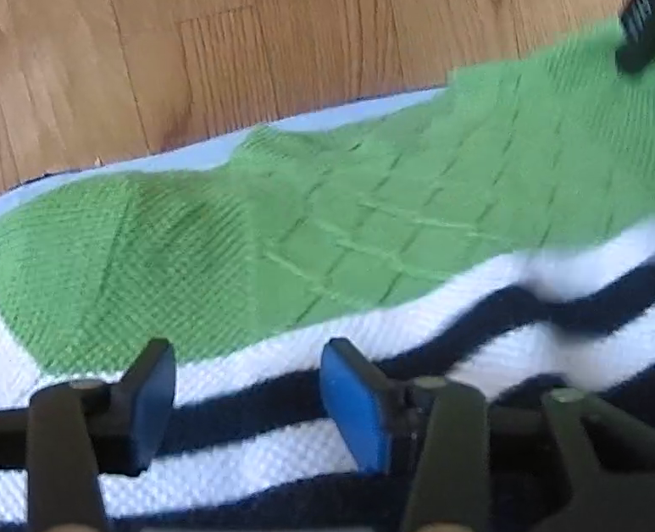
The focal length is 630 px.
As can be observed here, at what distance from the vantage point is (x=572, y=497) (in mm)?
70

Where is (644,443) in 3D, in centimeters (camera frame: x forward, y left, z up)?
(8.4, -4.8, -2.7)

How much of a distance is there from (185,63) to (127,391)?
0.31m

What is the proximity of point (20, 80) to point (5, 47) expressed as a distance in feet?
0.08

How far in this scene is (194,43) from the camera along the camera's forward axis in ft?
1.21

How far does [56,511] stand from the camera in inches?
2.54

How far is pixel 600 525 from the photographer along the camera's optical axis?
6.4 cm

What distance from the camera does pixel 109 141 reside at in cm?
38.3

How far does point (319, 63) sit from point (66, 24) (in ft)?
0.54

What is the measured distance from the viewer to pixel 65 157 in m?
0.38

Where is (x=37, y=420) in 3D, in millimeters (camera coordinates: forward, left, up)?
(85, 42, -24)

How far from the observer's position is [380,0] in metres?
0.38

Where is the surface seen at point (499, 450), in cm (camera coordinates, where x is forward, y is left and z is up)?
(9.4, -2.7, -2.9)

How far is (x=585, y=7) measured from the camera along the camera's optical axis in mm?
399

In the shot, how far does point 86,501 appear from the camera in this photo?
0.221 ft
